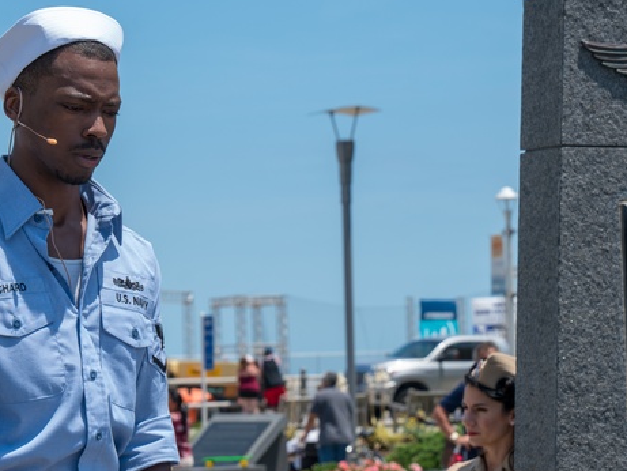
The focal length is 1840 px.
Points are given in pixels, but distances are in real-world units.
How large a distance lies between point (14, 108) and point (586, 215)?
3.18 m

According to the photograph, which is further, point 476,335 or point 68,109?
point 476,335

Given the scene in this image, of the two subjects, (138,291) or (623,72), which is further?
(623,72)

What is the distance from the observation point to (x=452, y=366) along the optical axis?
1763 inches

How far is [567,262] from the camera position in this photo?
253 inches

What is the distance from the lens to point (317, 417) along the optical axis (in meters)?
24.8

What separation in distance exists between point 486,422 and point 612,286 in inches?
27.4

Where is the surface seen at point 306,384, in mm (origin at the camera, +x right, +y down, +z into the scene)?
(-166, 3629, 44720)

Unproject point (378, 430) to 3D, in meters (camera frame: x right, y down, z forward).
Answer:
(0.95, 2.85, 26.81)

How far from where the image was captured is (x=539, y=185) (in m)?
6.58

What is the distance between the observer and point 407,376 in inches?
1748

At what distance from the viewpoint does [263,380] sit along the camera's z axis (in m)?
36.5

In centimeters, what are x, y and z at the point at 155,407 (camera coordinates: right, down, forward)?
(-32, 35, 376)

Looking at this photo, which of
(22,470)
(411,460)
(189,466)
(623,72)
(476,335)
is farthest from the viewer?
(476,335)

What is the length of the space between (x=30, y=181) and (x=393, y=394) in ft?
133

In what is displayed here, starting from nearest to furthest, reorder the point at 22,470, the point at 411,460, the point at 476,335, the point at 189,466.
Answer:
the point at 22,470 → the point at 411,460 → the point at 189,466 → the point at 476,335

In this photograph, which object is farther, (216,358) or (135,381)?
(216,358)

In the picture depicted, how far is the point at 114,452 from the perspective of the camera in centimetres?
358

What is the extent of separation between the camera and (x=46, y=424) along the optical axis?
348cm

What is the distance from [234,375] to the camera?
46501mm

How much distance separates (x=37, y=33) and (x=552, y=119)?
324 cm

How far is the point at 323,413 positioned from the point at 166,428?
68.5ft

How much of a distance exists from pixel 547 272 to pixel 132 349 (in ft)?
9.92
